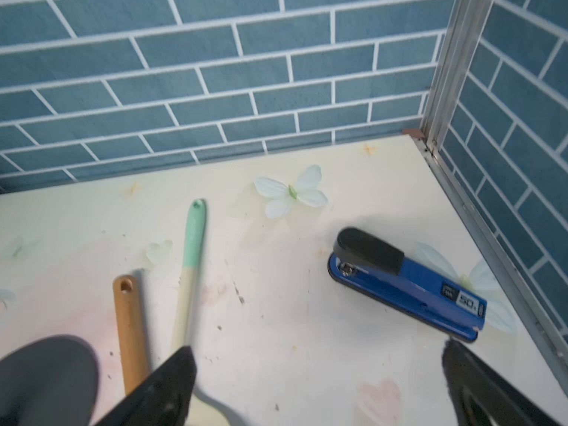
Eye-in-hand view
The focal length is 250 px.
The handle at (126, 288), left of the hand or right of it?
left
how far ahead along the gripper direction is the handle at (126, 288)
approximately 15.6 cm
